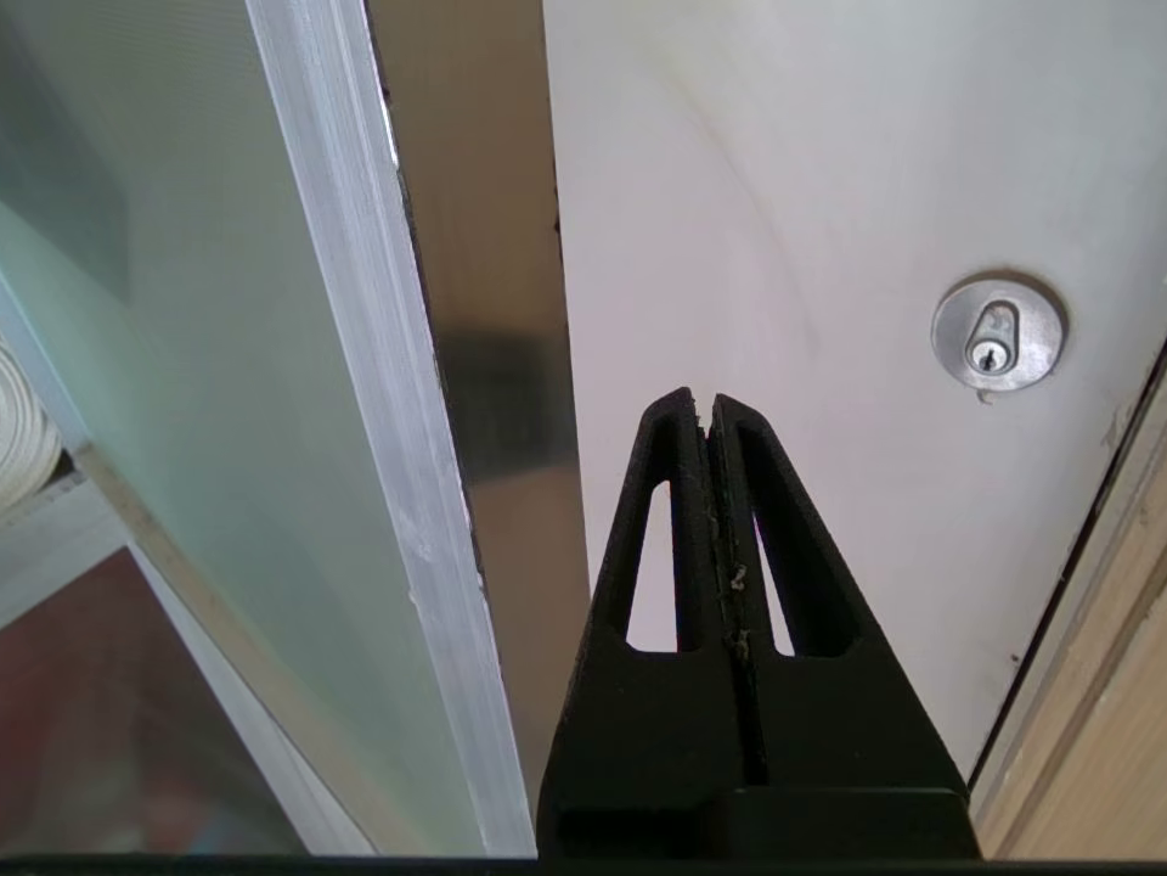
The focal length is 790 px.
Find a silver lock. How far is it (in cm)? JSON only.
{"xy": [998, 331], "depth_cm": 29.1}
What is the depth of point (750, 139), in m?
0.313
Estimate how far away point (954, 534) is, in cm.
35.3
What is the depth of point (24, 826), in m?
0.670
